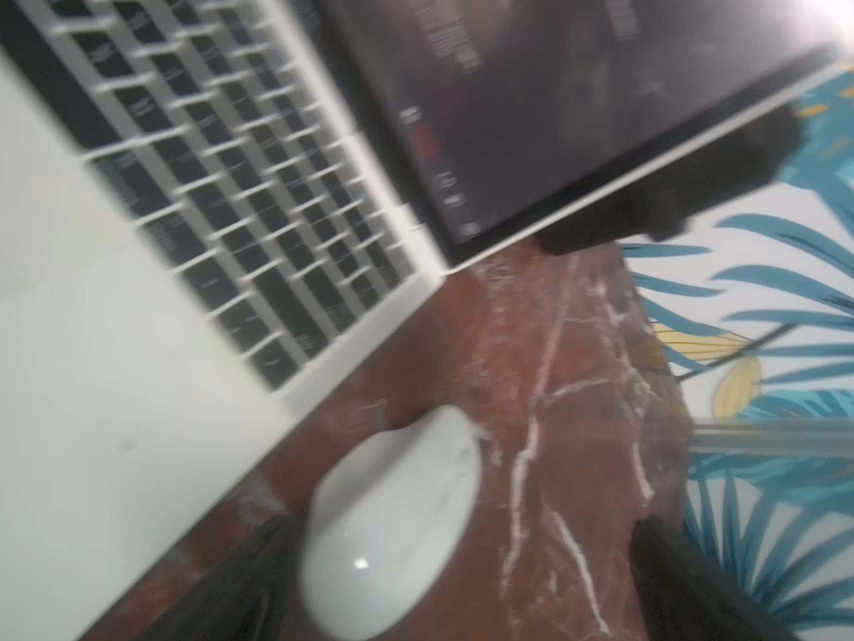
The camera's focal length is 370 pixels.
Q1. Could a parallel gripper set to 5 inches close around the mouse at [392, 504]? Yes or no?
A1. Yes

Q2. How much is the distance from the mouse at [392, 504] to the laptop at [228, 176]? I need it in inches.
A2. 6.0 inches

